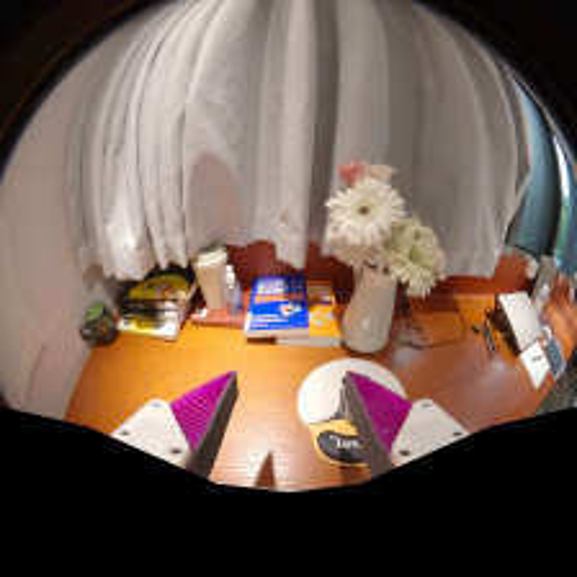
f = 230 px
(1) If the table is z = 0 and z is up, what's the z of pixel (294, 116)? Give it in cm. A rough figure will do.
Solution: Around 47 centimetres
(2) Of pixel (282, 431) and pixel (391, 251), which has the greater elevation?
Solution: Pixel (391, 251)
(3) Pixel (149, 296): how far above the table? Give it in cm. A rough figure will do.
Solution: Around 8 centimetres
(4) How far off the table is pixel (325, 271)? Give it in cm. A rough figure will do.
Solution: Around 7 centimetres
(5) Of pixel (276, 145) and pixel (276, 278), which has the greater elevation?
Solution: Pixel (276, 145)
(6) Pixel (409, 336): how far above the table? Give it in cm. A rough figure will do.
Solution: Around 0 centimetres
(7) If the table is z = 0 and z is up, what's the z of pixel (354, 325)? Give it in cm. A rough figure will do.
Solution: Around 7 centimetres
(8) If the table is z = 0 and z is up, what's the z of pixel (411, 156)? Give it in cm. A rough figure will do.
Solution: Around 43 centimetres
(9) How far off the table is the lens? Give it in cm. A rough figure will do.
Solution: Around 42 centimetres
